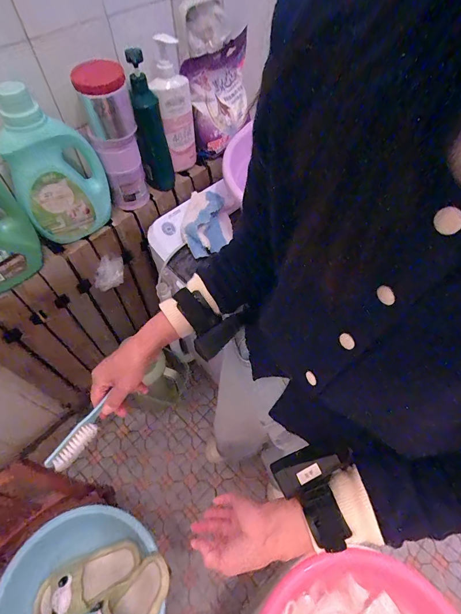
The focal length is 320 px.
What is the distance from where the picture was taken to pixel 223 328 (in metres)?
0.45

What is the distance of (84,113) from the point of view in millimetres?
697

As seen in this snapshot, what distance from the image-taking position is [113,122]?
2.171 ft

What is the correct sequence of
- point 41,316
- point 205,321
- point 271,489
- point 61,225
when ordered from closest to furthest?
1. point 205,321
2. point 61,225
3. point 41,316
4. point 271,489

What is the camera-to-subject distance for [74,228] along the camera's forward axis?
2.210 feet

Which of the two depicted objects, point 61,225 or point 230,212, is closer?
point 61,225

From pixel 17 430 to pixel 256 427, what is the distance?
785 mm

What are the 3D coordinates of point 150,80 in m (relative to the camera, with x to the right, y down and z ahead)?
(-0.168, -0.473, 0.679)

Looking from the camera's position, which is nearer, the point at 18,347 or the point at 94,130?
the point at 94,130

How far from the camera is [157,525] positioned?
1.08m

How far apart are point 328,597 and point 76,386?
753mm

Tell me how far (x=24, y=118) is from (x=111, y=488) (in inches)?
43.67

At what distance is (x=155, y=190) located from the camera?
78.4 cm

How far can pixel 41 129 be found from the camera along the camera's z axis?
0.53 m

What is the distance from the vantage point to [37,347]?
750mm

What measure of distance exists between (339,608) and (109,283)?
2.632 ft

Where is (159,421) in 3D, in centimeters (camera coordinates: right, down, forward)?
(-26.0, 42.0, 118.8)

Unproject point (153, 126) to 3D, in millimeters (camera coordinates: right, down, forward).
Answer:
(-171, -402, 723)

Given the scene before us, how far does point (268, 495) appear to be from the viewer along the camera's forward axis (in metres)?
1.06

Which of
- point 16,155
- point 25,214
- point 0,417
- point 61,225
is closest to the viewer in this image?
point 16,155

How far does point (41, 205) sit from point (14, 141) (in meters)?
0.11

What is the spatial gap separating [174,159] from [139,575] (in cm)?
95.3

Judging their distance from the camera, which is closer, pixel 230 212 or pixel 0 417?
pixel 230 212
